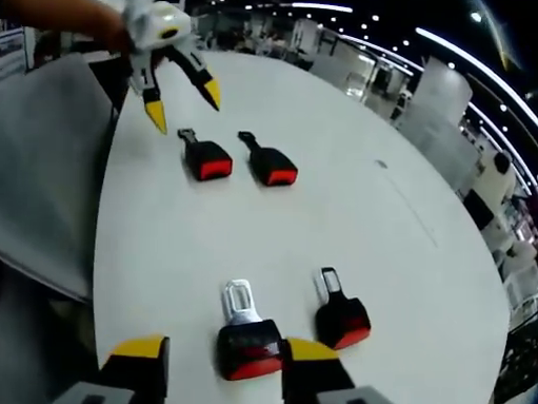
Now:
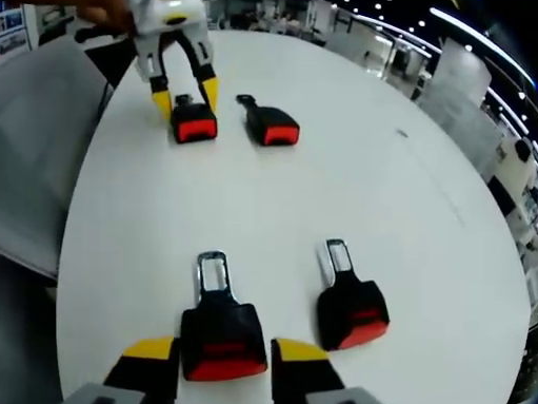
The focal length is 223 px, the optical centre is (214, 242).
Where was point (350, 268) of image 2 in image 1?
[339, 289]
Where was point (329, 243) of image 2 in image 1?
[323, 270]
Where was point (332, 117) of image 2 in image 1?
[321, 153]
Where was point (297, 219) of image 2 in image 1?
[296, 251]
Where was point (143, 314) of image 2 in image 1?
[181, 332]
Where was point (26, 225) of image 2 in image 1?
[58, 251]
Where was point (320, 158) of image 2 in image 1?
[313, 196]
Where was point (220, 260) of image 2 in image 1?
[244, 286]
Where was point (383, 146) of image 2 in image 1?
[366, 179]
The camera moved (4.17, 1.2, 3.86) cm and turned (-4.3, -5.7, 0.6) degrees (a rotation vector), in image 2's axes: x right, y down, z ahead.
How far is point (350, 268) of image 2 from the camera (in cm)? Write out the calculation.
Match in image 1: (339, 289)
Lens distortion: too large to triangulate
Estimated depth: about 15.5 cm
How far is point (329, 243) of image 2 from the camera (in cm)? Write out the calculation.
Match in image 1: (323, 270)
Lens distortion: too large to triangulate
Estimated depth: about 16.8 cm
